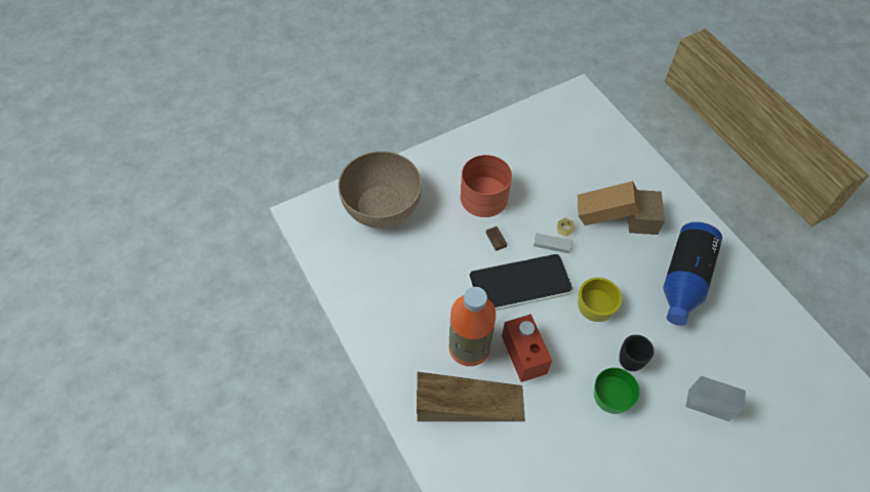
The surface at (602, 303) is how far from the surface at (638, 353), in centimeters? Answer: 9
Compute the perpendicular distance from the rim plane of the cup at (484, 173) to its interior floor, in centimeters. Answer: 6
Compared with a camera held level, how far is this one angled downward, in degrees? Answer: 58
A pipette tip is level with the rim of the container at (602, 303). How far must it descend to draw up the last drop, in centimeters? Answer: 3
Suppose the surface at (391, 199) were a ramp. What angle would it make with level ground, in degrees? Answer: 0
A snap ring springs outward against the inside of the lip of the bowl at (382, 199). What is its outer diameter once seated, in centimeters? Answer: 13
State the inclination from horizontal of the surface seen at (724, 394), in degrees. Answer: 0
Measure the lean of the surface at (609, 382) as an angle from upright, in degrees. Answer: 89
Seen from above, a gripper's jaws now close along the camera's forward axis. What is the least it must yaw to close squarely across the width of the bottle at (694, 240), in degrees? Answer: 66
